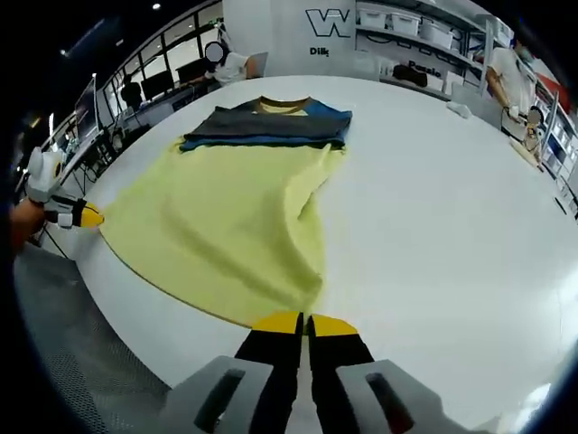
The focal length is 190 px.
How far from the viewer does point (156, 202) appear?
20.4 cm

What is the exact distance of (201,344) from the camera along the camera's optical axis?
0.108 m

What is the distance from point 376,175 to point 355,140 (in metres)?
0.092

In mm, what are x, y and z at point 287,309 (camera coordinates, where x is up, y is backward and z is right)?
(-58, -123, -9)

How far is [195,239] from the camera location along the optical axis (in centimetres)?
16.4

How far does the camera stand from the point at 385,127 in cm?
30.6

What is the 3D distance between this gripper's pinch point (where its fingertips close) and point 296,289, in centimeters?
1.7

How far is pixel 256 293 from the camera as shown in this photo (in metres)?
0.133

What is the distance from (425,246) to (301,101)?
38.7 cm

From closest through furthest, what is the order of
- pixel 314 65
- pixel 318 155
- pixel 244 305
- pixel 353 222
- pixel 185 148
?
1. pixel 244 305
2. pixel 353 222
3. pixel 318 155
4. pixel 185 148
5. pixel 314 65

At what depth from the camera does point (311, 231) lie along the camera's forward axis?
164mm

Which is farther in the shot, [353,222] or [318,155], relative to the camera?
[318,155]

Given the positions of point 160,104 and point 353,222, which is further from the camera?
point 160,104

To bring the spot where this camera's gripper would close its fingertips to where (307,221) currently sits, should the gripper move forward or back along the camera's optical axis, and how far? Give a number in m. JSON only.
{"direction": "forward", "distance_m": 0.043}

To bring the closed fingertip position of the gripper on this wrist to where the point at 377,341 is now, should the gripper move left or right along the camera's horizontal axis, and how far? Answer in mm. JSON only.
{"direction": "right", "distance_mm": 41}

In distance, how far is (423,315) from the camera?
111 mm

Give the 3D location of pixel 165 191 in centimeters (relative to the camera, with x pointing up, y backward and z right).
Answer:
(5.0, -21.6, -18.9)

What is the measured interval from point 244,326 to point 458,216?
244mm

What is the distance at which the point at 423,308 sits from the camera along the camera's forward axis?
0.375 ft

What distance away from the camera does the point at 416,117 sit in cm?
36.9

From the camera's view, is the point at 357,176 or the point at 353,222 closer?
the point at 353,222

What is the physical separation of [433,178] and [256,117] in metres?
0.337

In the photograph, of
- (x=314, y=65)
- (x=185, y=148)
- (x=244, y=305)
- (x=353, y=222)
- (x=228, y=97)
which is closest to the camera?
(x=244, y=305)

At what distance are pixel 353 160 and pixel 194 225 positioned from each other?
20.5 cm

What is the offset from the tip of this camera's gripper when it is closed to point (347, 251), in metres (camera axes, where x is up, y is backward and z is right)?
(0.035, -0.024, 0.027)

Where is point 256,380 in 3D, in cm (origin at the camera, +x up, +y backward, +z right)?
(-5.2, -4.8, -1.5)

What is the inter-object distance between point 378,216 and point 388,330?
0.105 metres
